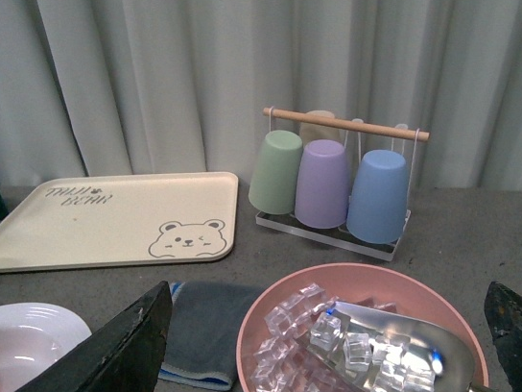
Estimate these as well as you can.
1. In the frame, is the metal scoop at (456,390) to the right or to the left of the plate at (27,337)? Answer in JSON.
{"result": "right"}
2. Does the gripper overshoot the metal scoop at (456,390) with its fingertips when it advances 20 cm in its pointing direction? Answer in JSON.
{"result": true}
